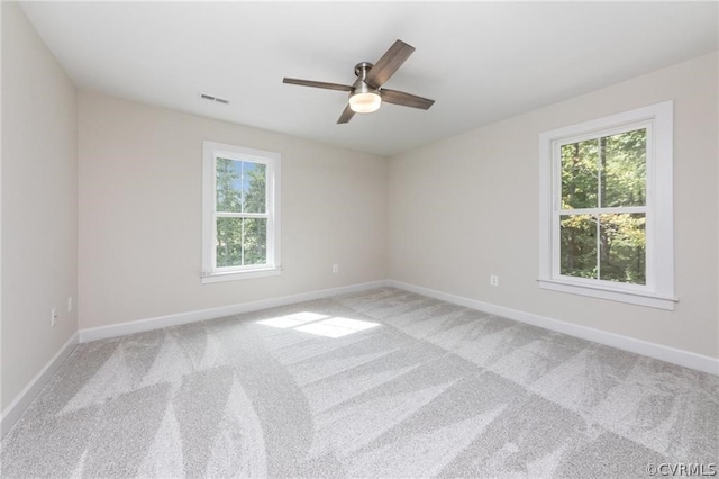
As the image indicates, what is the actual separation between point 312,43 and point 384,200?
10.7 feet

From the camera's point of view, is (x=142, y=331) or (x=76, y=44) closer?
(x=76, y=44)

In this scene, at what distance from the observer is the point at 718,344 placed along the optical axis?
2055 mm

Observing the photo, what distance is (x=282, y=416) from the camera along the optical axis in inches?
63.6

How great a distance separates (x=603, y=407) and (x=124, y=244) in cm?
418

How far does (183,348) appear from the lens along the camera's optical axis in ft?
8.21

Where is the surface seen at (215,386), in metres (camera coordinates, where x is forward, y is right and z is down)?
(1.91, -1.01, 1.02)

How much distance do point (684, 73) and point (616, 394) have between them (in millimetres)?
2517

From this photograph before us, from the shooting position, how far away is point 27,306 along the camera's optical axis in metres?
1.73

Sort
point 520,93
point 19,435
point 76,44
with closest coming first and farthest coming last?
point 19,435, point 76,44, point 520,93

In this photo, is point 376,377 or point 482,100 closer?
point 376,377

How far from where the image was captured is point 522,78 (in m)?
2.40

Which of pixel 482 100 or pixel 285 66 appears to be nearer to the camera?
pixel 285 66

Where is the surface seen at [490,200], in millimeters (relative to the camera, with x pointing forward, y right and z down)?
(3477, 1659, -491)

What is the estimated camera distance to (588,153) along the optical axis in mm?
2799

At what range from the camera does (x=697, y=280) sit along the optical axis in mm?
2150

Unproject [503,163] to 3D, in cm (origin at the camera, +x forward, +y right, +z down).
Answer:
(333, 175, -92)

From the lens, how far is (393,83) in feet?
8.17

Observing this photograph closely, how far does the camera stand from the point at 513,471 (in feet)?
4.12

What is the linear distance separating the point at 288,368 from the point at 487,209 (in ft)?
9.62

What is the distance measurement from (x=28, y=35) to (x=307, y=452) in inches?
119

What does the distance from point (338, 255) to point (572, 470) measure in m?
3.54

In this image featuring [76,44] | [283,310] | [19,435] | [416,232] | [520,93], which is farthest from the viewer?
[416,232]
